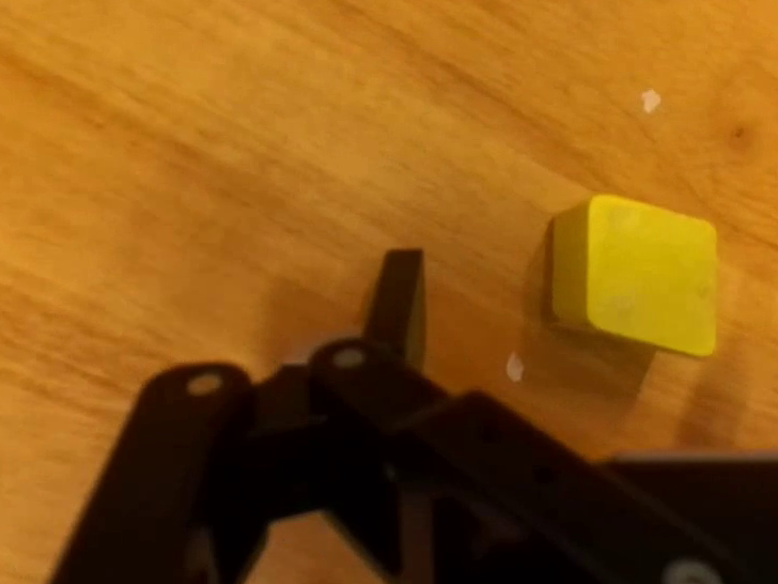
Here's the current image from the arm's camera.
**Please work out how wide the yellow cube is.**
Measured across, the yellow cube comes to 4.0 centimetres.

